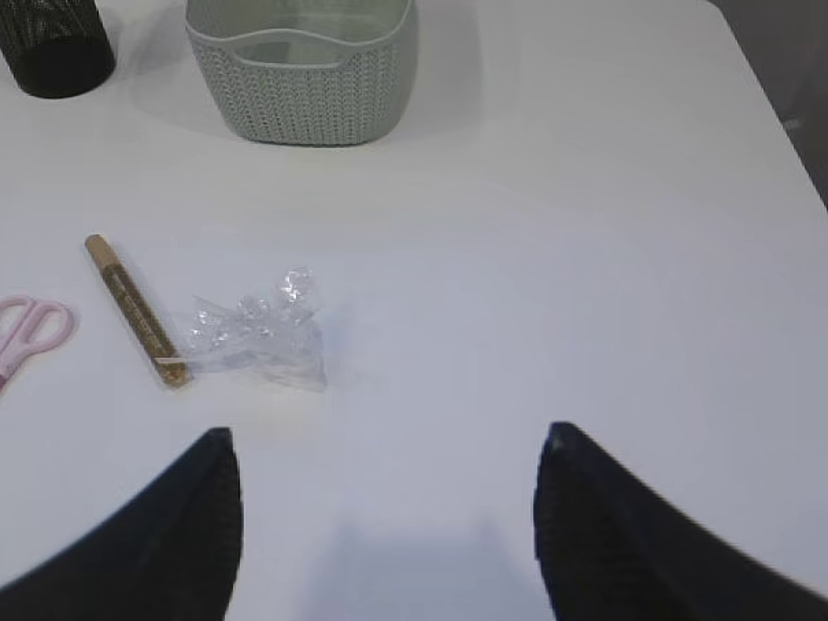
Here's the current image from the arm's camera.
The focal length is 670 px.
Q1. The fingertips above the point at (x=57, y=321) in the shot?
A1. no

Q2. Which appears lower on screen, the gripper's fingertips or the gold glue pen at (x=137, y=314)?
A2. the gripper's fingertips

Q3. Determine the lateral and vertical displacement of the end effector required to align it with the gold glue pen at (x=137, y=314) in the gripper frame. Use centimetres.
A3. 14.0 centimetres to the left, 9.6 centimetres down

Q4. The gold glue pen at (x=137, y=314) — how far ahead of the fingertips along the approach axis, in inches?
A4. around 10.3 inches

